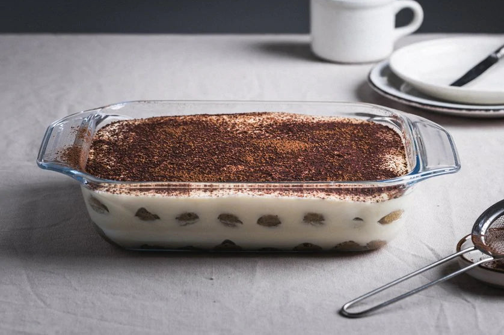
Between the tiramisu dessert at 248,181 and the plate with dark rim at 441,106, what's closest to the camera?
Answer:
the tiramisu dessert
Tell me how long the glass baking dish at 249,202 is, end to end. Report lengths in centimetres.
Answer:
28.7 centimetres
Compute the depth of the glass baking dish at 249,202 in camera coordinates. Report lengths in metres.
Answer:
0.695 metres
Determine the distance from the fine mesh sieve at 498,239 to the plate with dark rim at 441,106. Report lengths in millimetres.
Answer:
247 millimetres
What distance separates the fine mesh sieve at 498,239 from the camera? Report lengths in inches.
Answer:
28.1 inches
